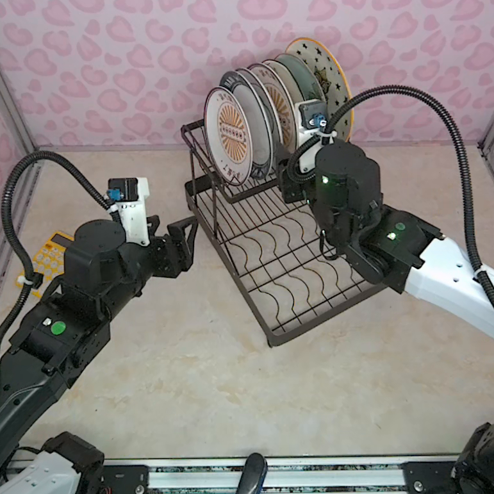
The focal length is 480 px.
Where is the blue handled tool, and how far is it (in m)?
(255, 469), 0.718 m
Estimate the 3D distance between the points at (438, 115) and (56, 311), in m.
0.478
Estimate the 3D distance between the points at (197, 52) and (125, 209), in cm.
55.7
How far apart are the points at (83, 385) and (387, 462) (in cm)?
53.4
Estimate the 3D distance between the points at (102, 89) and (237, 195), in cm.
50.8
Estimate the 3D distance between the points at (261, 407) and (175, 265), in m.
0.361
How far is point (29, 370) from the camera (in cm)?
48.7
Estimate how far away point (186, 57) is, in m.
1.072
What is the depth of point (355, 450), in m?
0.792
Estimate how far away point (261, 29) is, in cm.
102.9
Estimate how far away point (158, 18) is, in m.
1.003
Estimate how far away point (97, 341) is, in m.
0.528
